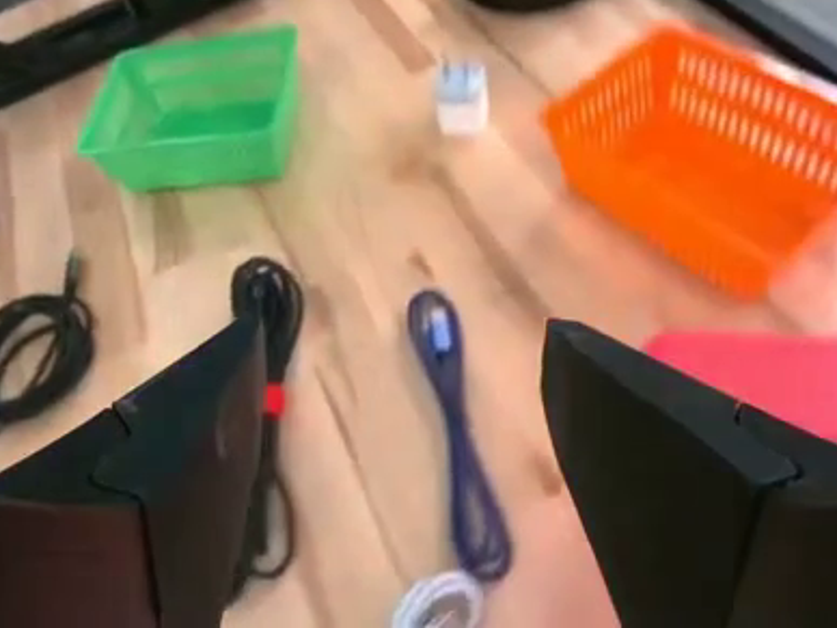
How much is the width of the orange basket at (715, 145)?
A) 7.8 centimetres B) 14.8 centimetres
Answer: B) 14.8 centimetres
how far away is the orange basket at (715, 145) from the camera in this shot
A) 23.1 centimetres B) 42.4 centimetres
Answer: B) 42.4 centimetres
